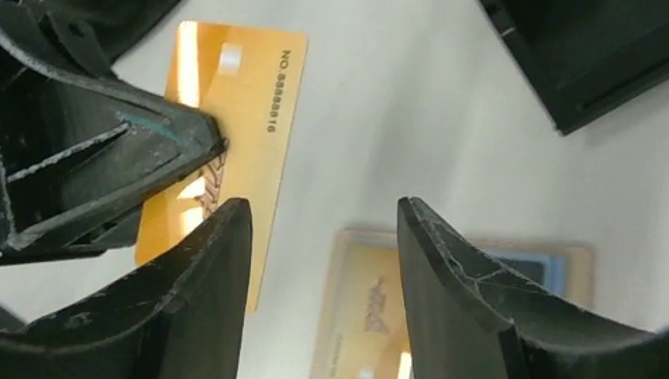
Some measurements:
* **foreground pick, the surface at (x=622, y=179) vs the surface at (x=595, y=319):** The surface at (x=595, y=319)
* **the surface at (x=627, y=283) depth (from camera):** 0.306 meters
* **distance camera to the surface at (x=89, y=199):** 0.208 meters
